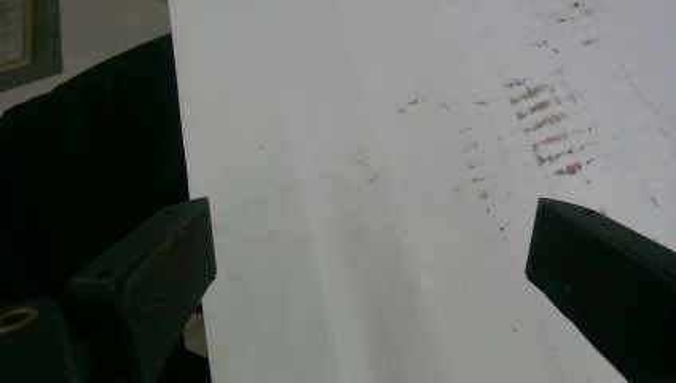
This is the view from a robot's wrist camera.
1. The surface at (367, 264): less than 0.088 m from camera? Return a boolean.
false
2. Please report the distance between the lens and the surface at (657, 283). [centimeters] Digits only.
6.2
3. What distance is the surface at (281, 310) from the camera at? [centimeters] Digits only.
20.7
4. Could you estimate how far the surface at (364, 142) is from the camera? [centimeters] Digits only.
23.1
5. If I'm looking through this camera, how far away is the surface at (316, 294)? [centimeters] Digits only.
20.7
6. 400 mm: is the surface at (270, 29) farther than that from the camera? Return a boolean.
false
